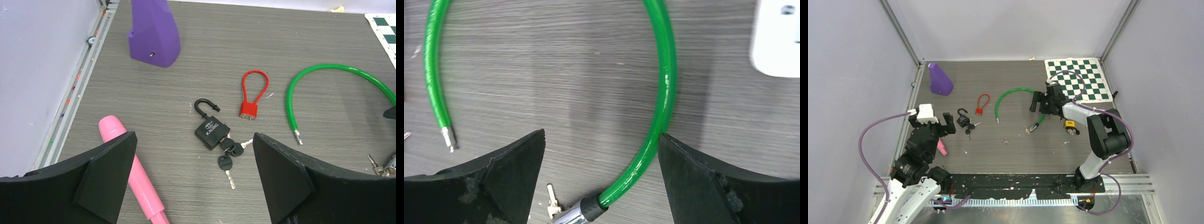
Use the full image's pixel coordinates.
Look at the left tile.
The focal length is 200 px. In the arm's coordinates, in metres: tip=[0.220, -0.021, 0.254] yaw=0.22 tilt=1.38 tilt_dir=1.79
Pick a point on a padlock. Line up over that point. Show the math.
Padlock: pixel (212, 132)
Where the gripper would land: (191, 189)
Offset right in the picture ≈ 0.040 m
Offset up in the picture ≈ 0.101 m
Picture right, in the arm's axes = (cos(yaw), sin(yaw)) = (cos(0.22), sin(0.22)) = (0.976, 0.218)
Picture up, in the arm's axes = (-sin(yaw), cos(yaw)) = (-0.218, 0.976)
Move = offset right · picture right + offset up · picture up = 0.040 · (0.976, 0.218) + 0.101 · (-0.218, 0.976) = (0.017, 0.107) m
New position = tip + move = (0.220, -0.021) + (0.017, 0.107) = (0.237, 0.086) m
Distance to move = √(0.017² + 0.107²) = 0.108 m
Lined up before the move (within 0.02 m)? 0.108 ≥ 0.02, so no
